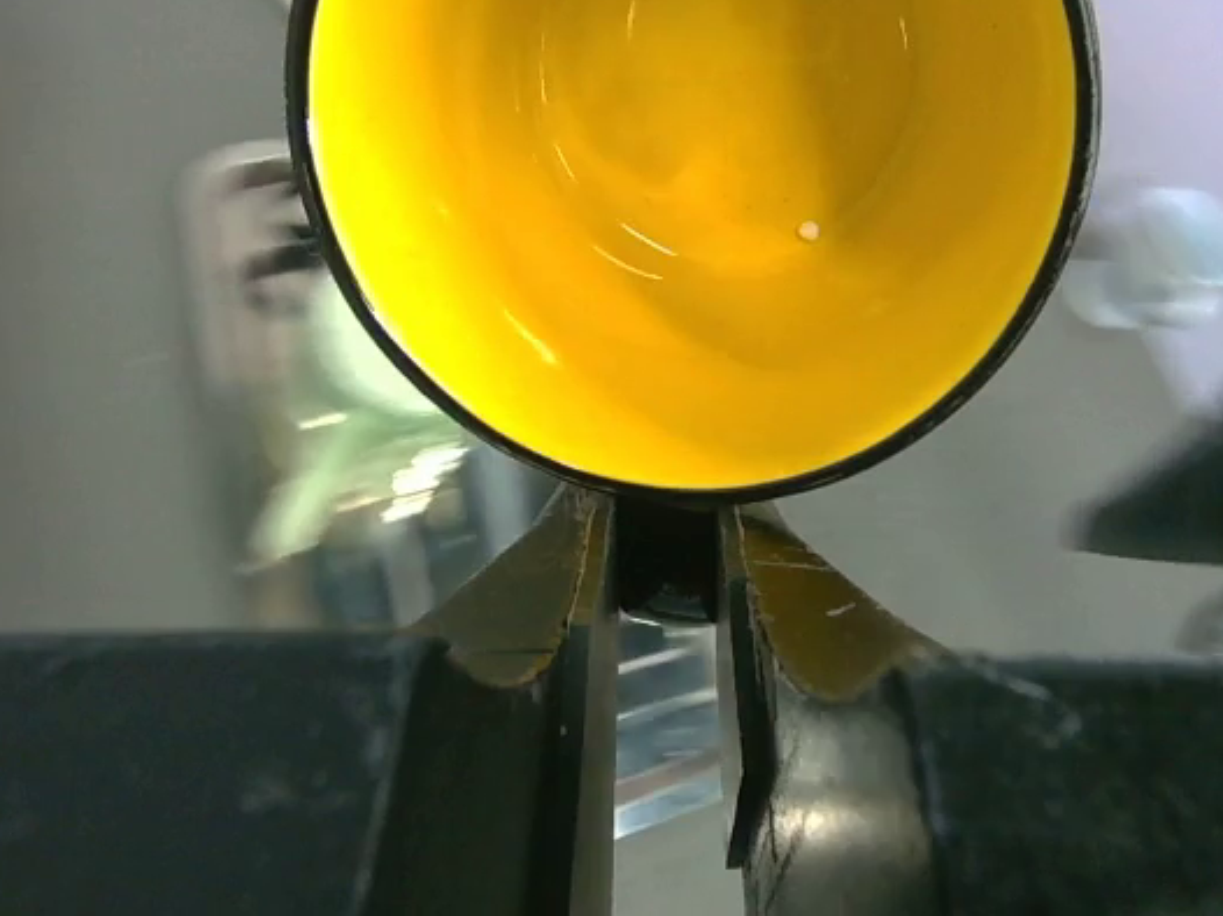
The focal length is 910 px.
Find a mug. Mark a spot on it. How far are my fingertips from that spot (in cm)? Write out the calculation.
Where the fingertips would meet: at (670, 477), depth: about 14.9 cm
Mug: at (691, 103), depth: about 14.0 cm
Ahead = object depth - fingertip depth = 14.0 - 14.9 = -0.9 cm
Right of the fingertips: about 0.3 cm
Down from the fingertips: about -5.9 cm
Distance = sqrt(ahead^2 + right^2 + down^2) = sqrt((-0.9)^2 + 0.3^2 + (-5.9)^2) = 6.0 cm
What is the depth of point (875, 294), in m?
0.125
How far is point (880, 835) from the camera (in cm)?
3.8
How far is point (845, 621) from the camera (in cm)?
8.0
